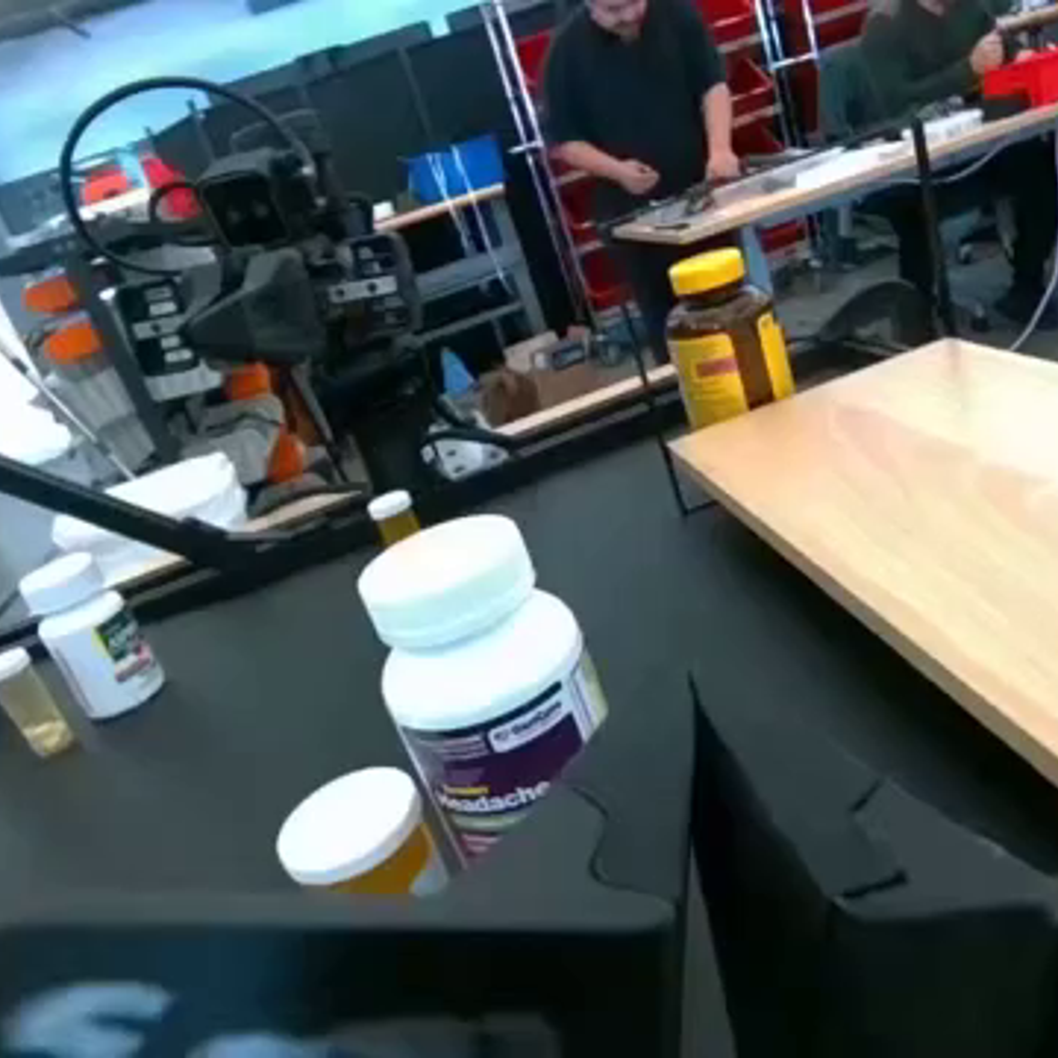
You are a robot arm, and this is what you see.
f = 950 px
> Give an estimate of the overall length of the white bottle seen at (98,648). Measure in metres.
0.098m
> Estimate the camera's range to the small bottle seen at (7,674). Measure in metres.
0.537m
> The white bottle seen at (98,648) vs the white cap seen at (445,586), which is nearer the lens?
The white cap
